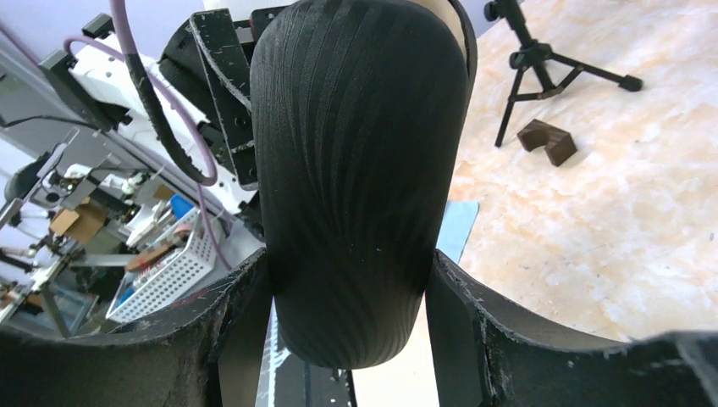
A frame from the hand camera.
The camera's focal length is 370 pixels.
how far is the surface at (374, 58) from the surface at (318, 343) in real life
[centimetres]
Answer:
10.8 centimetres
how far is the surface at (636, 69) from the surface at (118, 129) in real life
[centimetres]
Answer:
65.5 centimetres
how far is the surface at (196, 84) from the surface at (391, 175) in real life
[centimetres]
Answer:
23.8 centimetres
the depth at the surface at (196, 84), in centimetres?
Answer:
28.4 centimetres
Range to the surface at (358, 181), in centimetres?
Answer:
10.9 centimetres
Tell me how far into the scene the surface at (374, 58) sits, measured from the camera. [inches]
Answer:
3.7 inches
